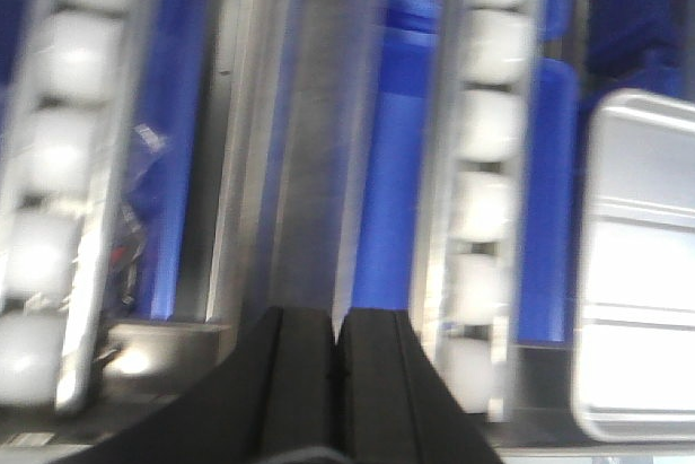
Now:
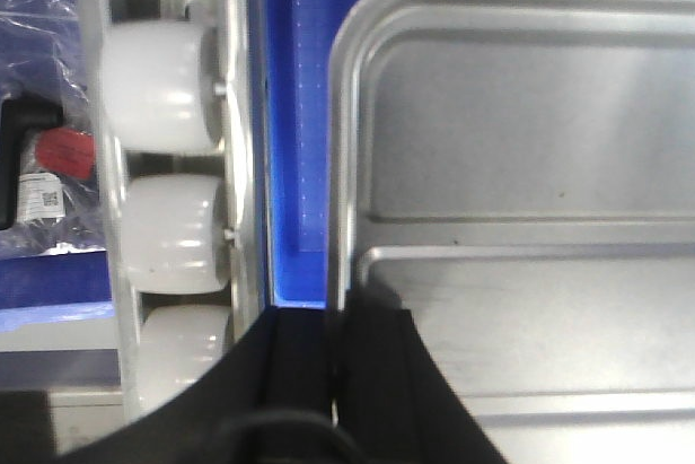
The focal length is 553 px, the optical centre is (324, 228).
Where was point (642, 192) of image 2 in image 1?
out of view
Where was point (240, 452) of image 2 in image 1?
on the gripper
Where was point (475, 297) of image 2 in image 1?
[690, 234]
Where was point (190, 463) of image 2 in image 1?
on the gripper
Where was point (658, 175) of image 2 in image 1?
out of view
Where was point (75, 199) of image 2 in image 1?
hidden
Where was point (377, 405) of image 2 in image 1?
on the gripper
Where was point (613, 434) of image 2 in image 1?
out of view
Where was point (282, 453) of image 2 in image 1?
on the gripper
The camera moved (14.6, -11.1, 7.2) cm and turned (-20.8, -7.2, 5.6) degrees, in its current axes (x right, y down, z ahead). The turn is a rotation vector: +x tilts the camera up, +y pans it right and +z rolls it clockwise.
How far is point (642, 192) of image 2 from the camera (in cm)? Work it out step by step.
In image 1: out of view, so can't triangulate
Depth by eye: about 12.3 cm
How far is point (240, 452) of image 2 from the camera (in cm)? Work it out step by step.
In image 1: it moves with the camera, so can't triangulate
Depth by eye: about 6.4 cm
